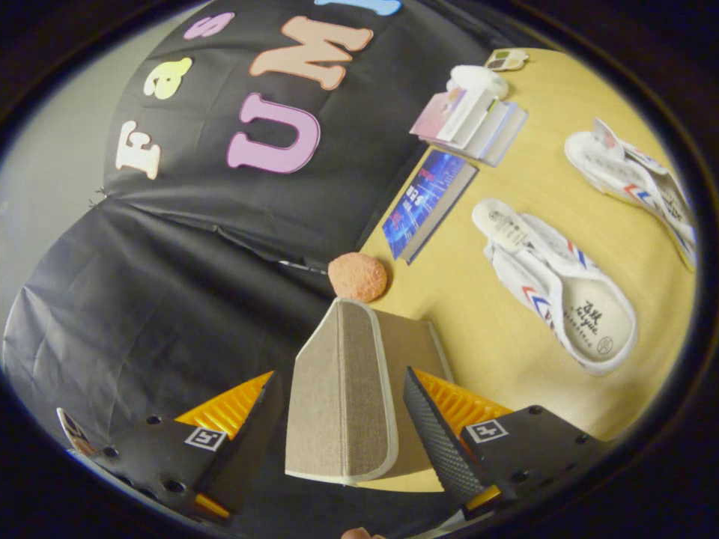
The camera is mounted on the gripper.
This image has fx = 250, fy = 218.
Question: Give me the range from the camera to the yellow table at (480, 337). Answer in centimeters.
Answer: Approximately 29.0 centimeters

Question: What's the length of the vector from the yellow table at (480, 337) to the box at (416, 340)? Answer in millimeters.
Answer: Approximately 91 millimeters

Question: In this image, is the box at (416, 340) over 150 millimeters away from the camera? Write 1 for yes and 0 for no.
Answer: 1

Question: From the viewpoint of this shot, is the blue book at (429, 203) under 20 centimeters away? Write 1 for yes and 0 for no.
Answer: 0

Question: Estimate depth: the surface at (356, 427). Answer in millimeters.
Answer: Approximately 176 millimeters

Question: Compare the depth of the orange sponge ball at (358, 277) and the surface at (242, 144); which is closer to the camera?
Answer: The orange sponge ball at (358, 277)

